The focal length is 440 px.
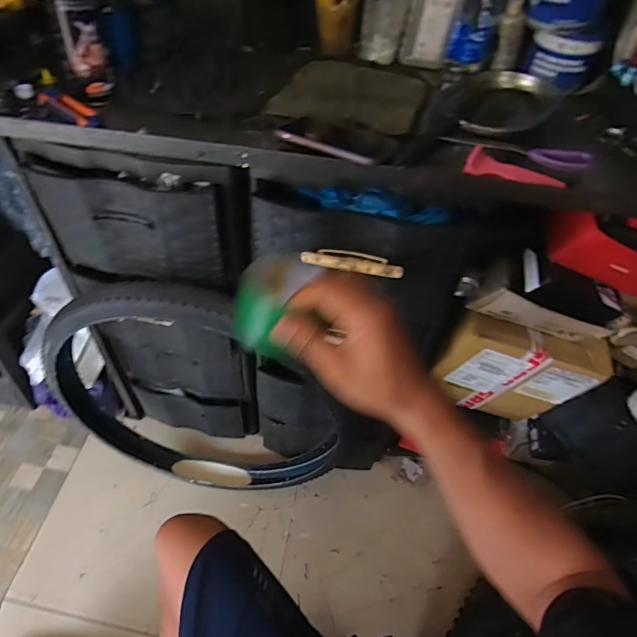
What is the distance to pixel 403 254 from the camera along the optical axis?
0.624m

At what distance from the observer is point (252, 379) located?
41.13 inches

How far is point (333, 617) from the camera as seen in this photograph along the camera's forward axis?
978mm

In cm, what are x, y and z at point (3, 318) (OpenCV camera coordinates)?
(-79.0, 0.0, 106.6)

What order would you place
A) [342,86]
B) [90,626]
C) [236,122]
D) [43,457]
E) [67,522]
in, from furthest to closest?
[43,457], [67,522], [90,626], [342,86], [236,122]

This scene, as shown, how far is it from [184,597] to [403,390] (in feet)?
1.548

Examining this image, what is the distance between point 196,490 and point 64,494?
13.39 inches

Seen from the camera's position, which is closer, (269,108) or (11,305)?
(269,108)

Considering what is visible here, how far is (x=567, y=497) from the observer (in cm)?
124.5

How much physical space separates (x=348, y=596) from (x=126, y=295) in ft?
2.734

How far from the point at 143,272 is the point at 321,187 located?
355 millimetres

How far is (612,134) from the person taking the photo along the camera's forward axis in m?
0.690

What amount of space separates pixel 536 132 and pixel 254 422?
0.891 metres

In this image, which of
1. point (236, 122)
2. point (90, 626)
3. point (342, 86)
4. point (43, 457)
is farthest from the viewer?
point (43, 457)

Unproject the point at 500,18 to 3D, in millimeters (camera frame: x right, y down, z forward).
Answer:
(280, -463, 727)

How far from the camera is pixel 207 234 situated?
66.7 cm

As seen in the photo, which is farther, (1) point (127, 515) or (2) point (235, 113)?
(1) point (127, 515)

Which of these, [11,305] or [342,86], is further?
[11,305]

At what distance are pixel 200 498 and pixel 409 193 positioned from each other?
0.905 meters

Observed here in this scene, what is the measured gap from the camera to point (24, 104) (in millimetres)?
638

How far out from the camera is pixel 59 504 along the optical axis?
107.3 centimetres

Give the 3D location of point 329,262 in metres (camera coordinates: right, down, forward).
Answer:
(0.014, -0.075, 0.610)

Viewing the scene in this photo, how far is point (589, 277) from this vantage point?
0.805m
